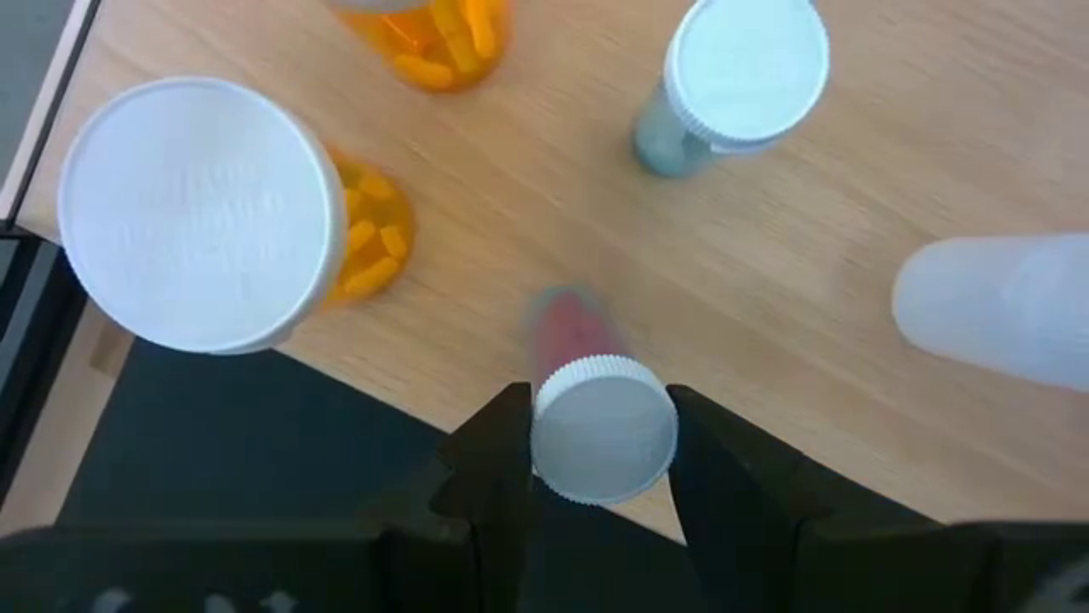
Query: A horizontal scan of the image sees the small blue-grey bottle @ [732, 77] before the broad white cap @ [201, 215]. At which edge, right or left, does the scan finish?
Result: left
Query: Passing an item from the spot of the small pink bottle @ [586, 401] to the spot of the broad white cap @ [201, 215], which image direction does it move: left or right?
Result: left
Query: Measuring x from the photo's centre, increasing to the left, is the small blue-grey bottle @ [732, 77]'s horizontal error negative or positive?
Result: negative
Query: Moving your eyes upward from the bottom of the picture, which do you hit first: the small blue-grey bottle @ [732, 77] or the small pink bottle @ [586, 401]?
Result: the small pink bottle
Query: Looking from the bottom of the picture upward, is the broad white cap @ [201, 215] seen earlier than the pale white bottle @ [997, 315]?
Result: no
Query: Sweeping sideways from the photo's centre, which direction gets you to the pale white bottle @ [997, 315] before you hit the edge, left or right?
Result: right
